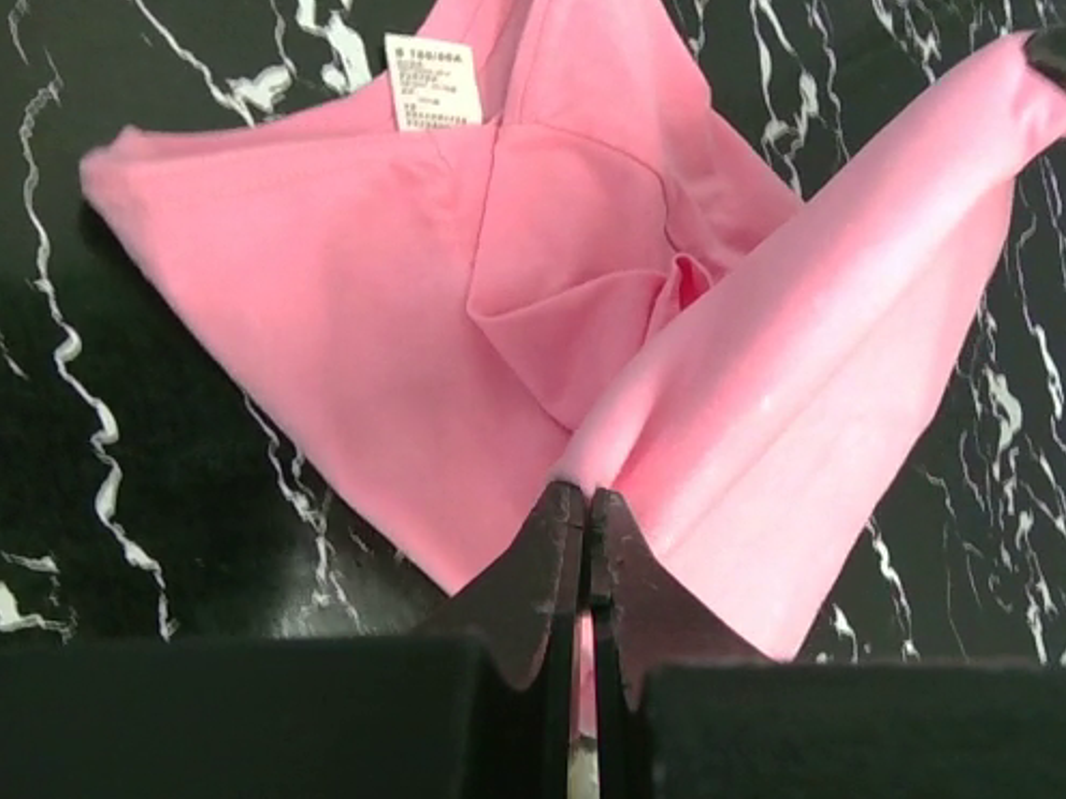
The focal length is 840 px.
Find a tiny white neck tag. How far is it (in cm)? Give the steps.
Location: (433, 78)
Edge pixels: (391, 83), (473, 74)
Apparent size = sqrt((473 - 391)^2 + (83 - 74)^2) = 82 px
Actual size: about 2.9 cm
Depth = focal length * actual size / apparent size = 840 * 2.9 / 82 = 29.7 cm
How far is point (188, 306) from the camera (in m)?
0.23
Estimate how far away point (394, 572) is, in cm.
25.6
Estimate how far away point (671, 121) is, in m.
0.33
